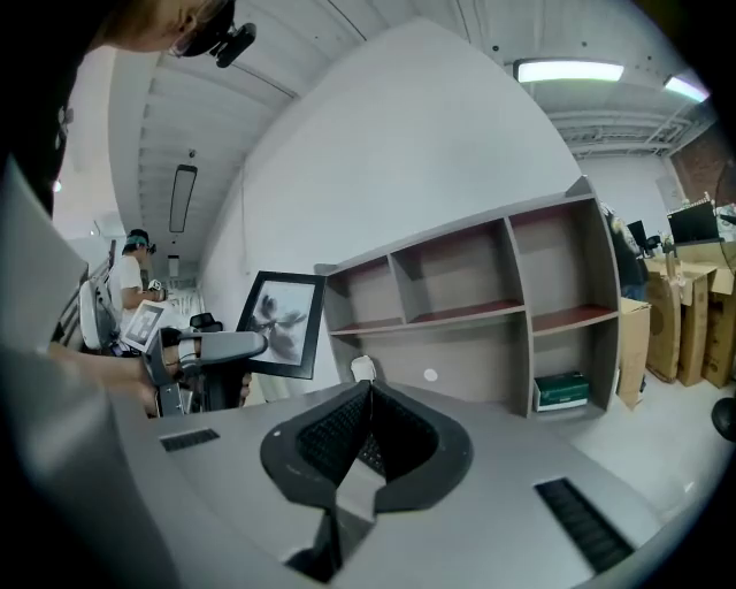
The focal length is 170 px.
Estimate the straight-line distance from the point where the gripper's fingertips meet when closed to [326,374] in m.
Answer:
0.89

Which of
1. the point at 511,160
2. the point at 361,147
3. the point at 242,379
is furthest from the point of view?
the point at 361,147

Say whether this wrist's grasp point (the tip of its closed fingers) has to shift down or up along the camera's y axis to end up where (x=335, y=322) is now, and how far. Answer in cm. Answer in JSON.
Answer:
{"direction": "down", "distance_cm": 5.9}

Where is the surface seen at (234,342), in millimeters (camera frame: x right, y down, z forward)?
(-158, 56, 168)

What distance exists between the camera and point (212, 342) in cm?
15.5

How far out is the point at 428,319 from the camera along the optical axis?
470 millimetres

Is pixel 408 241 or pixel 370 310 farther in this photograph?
pixel 370 310

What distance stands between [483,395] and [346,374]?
1.688ft

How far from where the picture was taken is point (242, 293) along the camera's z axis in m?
1.40

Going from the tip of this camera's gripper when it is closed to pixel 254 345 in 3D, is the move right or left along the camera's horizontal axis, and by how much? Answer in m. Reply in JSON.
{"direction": "left", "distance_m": 0.133}

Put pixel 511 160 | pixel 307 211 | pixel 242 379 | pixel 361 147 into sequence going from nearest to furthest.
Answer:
pixel 242 379 < pixel 511 160 < pixel 361 147 < pixel 307 211

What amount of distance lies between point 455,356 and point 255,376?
1.71 meters

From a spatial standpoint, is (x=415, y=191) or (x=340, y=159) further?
(x=340, y=159)

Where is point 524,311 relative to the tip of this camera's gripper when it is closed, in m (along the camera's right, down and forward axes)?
(0.358, -0.014, 0.210)

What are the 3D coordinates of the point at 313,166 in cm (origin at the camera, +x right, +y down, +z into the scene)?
(-30.6, -69.0, 78.9)

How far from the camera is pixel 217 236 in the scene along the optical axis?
184.8cm

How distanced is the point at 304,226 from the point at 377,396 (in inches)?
36.81

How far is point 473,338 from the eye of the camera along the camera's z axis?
492 mm

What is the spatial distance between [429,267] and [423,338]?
24.4 cm

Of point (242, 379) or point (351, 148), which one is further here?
point (351, 148)

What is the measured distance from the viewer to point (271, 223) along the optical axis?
3.372 ft

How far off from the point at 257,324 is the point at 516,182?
2.374 ft

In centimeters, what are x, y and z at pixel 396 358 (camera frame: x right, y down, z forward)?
(10.0, 24.8, 64.4)

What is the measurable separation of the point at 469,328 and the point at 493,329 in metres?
0.07

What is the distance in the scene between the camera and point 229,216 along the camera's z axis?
1546 mm

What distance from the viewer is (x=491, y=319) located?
0.46 meters

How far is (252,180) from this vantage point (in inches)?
47.32
